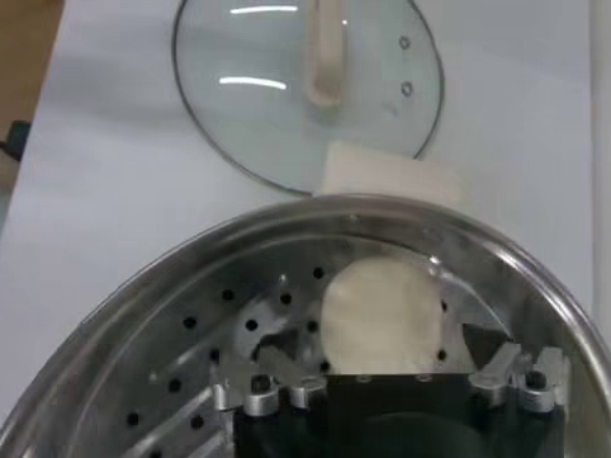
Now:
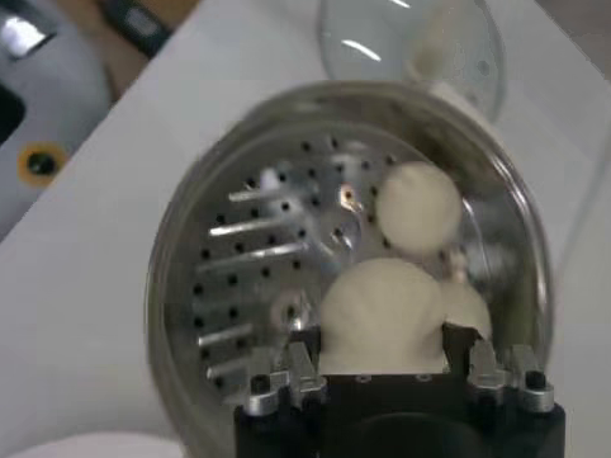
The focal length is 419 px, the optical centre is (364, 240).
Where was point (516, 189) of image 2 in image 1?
[499, 252]
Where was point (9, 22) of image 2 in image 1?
out of view
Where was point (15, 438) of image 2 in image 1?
out of view
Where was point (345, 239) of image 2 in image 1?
hidden
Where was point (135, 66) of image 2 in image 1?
hidden
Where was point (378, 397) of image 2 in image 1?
on the gripper
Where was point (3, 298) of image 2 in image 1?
out of view
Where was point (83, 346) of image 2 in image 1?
out of view
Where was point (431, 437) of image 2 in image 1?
on the gripper
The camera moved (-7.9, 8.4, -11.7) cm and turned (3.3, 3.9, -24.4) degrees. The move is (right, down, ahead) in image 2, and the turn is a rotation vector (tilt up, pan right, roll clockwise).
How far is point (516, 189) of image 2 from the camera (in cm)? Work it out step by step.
Match in image 1: (499, 252)
Lens distortion: small
With the camera's turn undone = (499, 252) rotated by (-3.3, -3.9, 24.4) degrees = (448, 323)
Disparity in y = 323 - 189 = 134 px
Pixels from centre = 323 - 240 = 83 px
Depth = (focal length × move down - pixels from centre × move ahead) / disparity = (419 × 8.4 - 83 × (-11.7)) / 134 = (3519.6 - (-971.1)) / 134 = 4490.7 / 134 = 33.5 cm
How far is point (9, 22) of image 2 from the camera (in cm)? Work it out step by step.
Match in image 1: out of view, so can't triangulate
Depth by eye ≈ 80.8 cm
